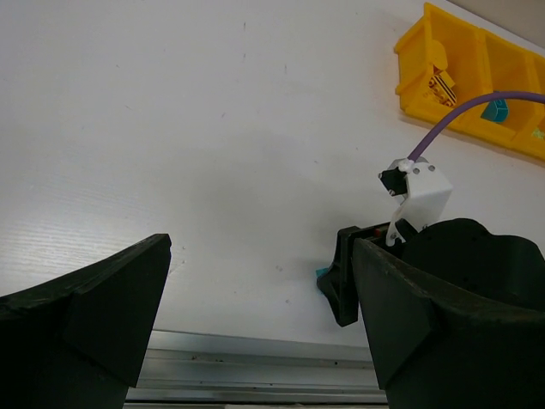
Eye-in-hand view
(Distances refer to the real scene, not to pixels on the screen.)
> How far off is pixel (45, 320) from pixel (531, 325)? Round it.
9 cm.
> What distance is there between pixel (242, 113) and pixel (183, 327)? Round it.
28 cm.
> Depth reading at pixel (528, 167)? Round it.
64 cm.
